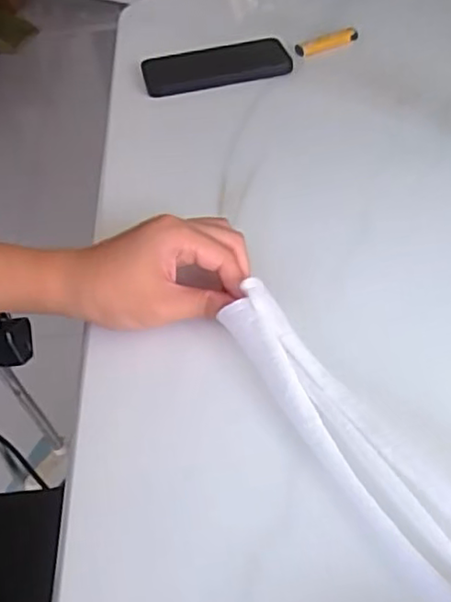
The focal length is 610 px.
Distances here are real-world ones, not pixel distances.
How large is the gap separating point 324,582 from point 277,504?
49 millimetres

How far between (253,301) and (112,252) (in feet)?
0.306

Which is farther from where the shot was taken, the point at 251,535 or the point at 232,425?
the point at 232,425

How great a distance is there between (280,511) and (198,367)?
117 millimetres

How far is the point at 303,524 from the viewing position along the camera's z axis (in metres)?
0.301

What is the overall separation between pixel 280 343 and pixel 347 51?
20.60 inches

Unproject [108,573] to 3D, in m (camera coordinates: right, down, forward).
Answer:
(-0.059, 0.140, 0.306)

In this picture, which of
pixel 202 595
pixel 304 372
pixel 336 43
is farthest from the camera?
pixel 336 43

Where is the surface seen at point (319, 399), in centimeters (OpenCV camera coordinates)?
(5.5, 5.7, 34.2)

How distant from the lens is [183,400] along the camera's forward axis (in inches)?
14.98

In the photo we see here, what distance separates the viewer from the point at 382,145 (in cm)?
61.8

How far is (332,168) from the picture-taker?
658mm

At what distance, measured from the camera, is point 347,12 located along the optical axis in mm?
883

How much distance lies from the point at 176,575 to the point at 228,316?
0.527ft

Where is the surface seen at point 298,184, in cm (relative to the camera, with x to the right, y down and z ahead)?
(8.2, -12.6, 67.2)

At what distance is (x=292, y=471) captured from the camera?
0.327 meters

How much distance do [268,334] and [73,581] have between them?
173 mm

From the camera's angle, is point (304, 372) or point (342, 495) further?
point (304, 372)

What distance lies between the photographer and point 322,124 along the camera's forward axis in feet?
2.096

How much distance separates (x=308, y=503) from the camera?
1.015 feet

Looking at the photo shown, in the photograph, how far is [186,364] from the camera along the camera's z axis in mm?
398

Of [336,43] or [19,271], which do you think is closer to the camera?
[19,271]

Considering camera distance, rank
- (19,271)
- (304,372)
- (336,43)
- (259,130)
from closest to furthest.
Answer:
(304,372)
(19,271)
(259,130)
(336,43)
